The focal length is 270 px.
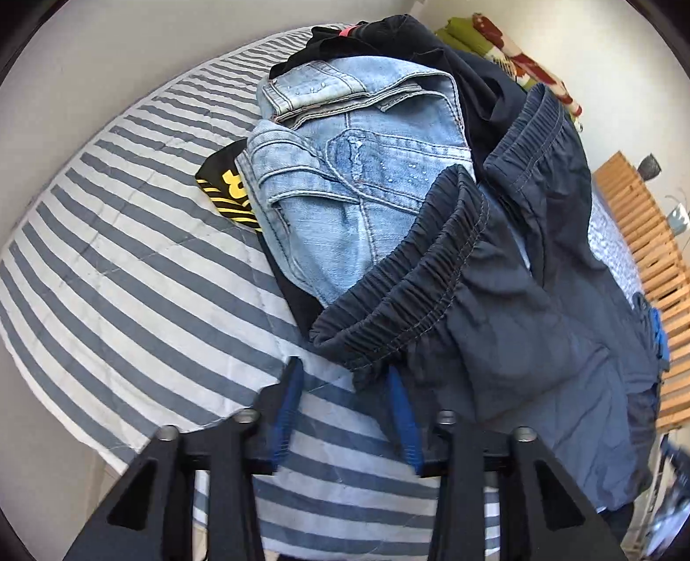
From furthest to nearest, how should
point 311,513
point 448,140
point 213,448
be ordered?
point 448,140 > point 311,513 > point 213,448

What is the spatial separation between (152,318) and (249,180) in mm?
103

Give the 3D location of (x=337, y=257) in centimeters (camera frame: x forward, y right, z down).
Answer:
(11.2, -0.3, -1.0)

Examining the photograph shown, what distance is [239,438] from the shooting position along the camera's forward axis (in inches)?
2.54

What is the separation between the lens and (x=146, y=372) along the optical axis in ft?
0.361

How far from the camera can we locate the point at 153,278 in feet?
0.436

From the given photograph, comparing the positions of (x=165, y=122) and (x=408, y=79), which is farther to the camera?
(x=165, y=122)

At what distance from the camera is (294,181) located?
109mm

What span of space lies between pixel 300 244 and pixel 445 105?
126mm

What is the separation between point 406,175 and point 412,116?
50 millimetres

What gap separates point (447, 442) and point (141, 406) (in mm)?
144

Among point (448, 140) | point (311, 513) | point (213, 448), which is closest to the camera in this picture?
point (213, 448)

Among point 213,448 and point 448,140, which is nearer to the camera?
point 213,448

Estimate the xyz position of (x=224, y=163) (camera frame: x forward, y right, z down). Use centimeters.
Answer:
(16.9, -8.7, -8.5)

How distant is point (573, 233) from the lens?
0.214m

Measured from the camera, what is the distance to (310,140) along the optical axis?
0.419 feet

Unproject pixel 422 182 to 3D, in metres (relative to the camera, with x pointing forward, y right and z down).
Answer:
(0.133, 0.041, -0.052)

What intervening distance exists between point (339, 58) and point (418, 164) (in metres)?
0.109

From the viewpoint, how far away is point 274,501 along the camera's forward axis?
101 mm

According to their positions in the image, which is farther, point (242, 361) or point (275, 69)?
point (275, 69)

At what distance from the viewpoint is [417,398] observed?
0.089 m

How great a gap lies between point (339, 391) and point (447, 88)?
0.195m

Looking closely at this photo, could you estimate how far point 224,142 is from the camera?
7.57 inches
